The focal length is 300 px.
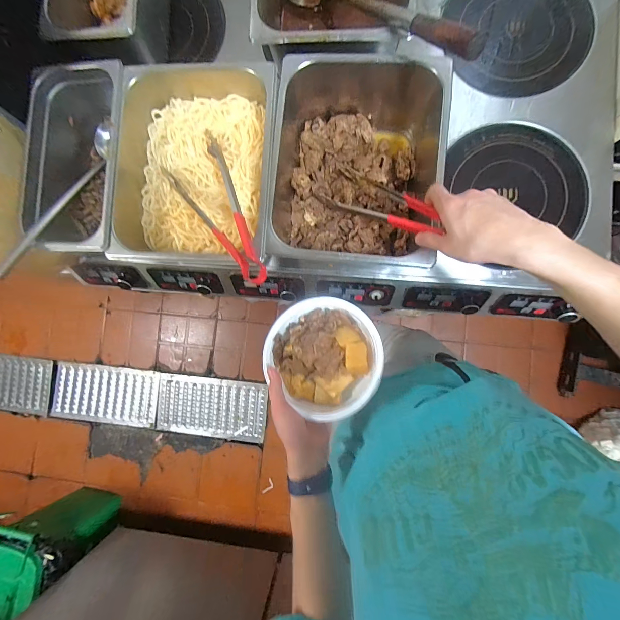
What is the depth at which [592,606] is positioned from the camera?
0.154m

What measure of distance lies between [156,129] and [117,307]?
1.367 m

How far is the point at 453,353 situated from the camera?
1418 mm

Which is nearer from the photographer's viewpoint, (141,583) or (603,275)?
(603,275)

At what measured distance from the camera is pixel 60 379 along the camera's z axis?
1713 mm

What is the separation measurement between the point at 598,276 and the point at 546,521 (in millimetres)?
218

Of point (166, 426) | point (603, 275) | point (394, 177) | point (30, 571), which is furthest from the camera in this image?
point (166, 426)

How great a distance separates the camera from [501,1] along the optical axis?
1.979 feet

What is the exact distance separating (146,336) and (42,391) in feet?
2.492

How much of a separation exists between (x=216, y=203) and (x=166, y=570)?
1.738m

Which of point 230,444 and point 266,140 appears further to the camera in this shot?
point 230,444

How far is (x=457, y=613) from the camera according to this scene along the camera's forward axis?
18.9cm

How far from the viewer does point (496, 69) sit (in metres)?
0.588

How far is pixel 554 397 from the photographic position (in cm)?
133.0

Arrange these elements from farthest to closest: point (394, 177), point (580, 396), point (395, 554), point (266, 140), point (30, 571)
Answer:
point (580, 396), point (30, 571), point (394, 177), point (266, 140), point (395, 554)

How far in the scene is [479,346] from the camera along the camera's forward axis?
55.20 inches

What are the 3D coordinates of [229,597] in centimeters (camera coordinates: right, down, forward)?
(-37.9, 135.0, 139.0)

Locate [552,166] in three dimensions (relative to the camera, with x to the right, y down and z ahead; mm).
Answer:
(463, -275, 566)

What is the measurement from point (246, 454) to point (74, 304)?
1301 millimetres

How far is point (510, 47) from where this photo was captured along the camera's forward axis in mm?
595

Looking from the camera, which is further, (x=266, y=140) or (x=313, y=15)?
(x=313, y=15)

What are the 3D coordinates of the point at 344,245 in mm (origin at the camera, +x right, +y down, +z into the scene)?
(61, -113, 524)

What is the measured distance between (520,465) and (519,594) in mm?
88
